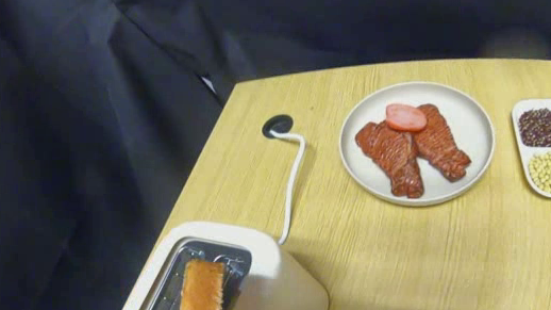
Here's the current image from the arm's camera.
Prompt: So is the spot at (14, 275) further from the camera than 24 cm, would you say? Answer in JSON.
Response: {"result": true}

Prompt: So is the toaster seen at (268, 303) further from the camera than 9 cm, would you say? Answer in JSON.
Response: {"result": true}

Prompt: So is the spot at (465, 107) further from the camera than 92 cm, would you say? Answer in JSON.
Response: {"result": false}

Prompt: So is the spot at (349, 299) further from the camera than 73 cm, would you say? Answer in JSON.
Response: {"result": false}

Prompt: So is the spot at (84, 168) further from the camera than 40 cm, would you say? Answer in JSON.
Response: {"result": true}

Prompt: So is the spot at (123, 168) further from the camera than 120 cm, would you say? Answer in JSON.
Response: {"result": false}

